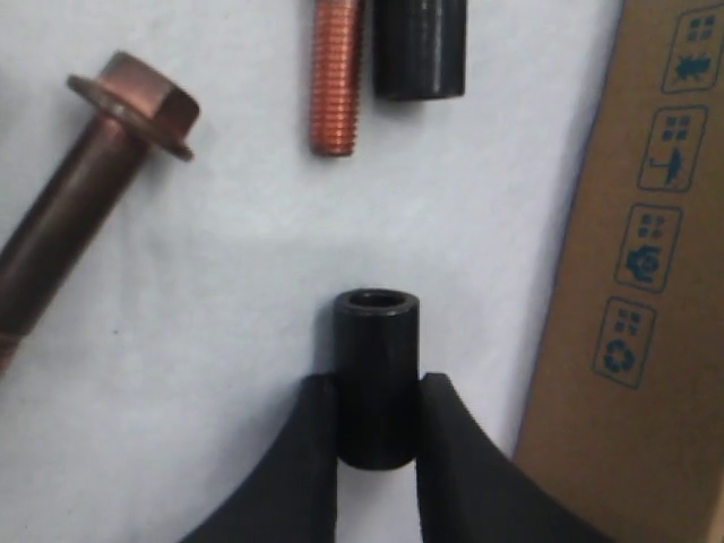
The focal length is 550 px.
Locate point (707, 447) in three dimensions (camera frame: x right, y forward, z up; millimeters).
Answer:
(64, 107, -38)

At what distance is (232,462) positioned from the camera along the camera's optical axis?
0.117 m

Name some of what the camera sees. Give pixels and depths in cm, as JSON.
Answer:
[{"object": "black sleeve", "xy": [377, 337], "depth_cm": 10.6}]

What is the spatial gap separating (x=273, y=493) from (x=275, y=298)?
1.73 inches

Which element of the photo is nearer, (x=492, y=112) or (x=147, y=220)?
(x=147, y=220)

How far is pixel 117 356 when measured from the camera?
102mm

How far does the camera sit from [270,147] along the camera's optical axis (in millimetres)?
106

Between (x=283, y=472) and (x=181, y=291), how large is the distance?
40 millimetres

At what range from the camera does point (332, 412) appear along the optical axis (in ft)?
0.332

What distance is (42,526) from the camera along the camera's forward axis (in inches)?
4.03

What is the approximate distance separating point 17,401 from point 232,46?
0.072m

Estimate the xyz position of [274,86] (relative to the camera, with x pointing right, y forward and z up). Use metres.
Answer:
(-0.018, 0.104, 0.030)

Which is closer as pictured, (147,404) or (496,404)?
(147,404)

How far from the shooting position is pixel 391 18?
10.1 centimetres

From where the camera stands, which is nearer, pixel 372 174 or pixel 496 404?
pixel 372 174

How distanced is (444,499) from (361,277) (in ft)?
0.173

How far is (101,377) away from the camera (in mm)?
102

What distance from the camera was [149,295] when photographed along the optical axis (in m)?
0.102
